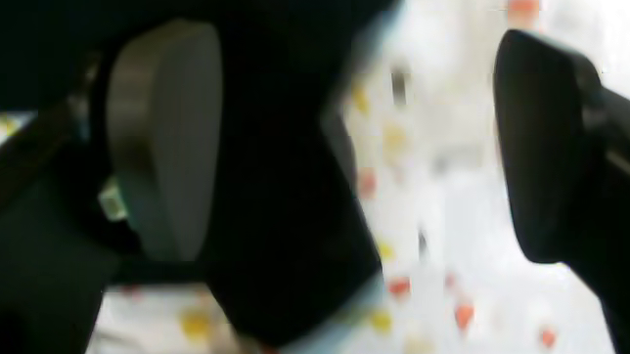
Looking at pixel (x=477, y=296) and pixel (x=138, y=276), the camera sits closer to pixel (x=477, y=296).
The z-distance from the camera to pixel (x=335, y=104) is 181 millimeters.
Looking through the camera, pixel (x=353, y=319) is about 206 millimeters away.
The estimated depth of pixel (x=5, y=80) from the camera is 200 millimeters.
Pixel (x=502, y=223) appears at a camera distance of 184 millimeters.
